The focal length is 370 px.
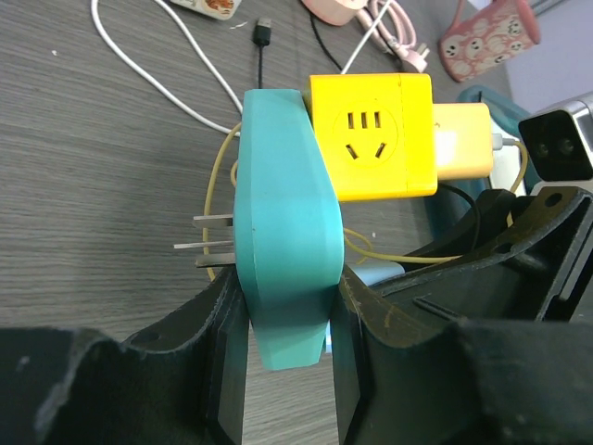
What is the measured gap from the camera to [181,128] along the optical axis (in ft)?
0.887

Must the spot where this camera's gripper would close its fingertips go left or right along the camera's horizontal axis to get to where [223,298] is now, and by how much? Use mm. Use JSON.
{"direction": "left", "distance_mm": 17}

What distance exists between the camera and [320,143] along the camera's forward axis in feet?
0.535

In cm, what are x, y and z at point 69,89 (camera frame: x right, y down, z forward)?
(-14.4, -8.5, 22.7)

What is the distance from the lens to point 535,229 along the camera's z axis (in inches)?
6.32

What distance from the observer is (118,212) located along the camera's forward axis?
231 millimetres

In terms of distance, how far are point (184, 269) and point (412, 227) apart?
0.282 metres

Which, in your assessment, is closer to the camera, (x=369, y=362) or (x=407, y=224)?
(x=369, y=362)

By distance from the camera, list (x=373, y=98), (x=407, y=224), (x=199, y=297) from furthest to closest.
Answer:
(x=407, y=224) > (x=373, y=98) > (x=199, y=297)

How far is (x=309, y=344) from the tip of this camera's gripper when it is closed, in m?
0.033

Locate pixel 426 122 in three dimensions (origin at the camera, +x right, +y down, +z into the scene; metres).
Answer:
(0.060, -0.047, 0.169)

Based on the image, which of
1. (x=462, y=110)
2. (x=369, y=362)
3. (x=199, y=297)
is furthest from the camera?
(x=462, y=110)

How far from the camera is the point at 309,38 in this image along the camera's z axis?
0.386 meters

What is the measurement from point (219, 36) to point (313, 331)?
27.5 cm

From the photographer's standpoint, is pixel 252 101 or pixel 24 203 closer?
pixel 252 101

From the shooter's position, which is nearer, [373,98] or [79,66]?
[373,98]

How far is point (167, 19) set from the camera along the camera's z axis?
282 mm

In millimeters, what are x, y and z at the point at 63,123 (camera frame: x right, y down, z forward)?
(-144, -62, 221)

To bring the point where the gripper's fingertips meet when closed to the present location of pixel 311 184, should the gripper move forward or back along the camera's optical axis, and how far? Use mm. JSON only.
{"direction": "back", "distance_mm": 32}

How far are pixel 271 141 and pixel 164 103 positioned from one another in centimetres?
16.5

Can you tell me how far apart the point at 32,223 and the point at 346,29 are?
0.391 metres

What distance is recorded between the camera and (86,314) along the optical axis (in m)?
0.208

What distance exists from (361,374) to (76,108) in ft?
0.786

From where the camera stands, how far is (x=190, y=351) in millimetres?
60

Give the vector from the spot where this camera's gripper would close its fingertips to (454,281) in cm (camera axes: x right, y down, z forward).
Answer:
(7.7, 0.8, 2.0)

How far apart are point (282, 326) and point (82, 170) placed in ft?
0.558

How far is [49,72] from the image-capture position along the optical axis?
0.222 metres
